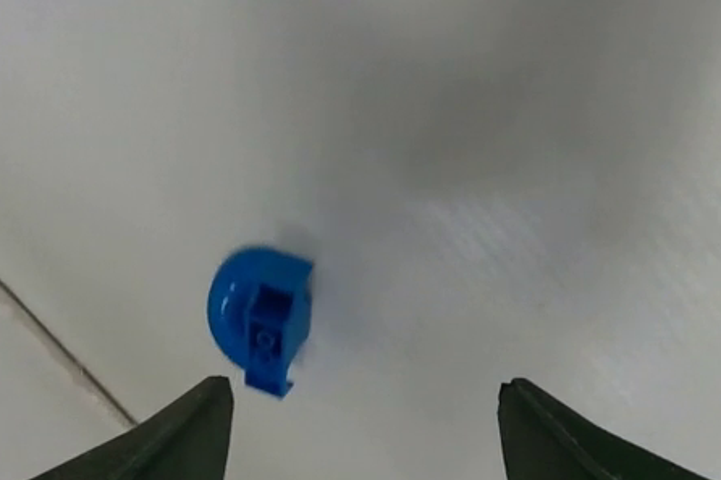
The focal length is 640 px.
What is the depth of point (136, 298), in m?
0.26
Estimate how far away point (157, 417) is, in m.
0.12
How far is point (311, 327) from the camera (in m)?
0.23
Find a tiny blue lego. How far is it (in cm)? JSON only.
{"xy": [261, 303], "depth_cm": 21.8}
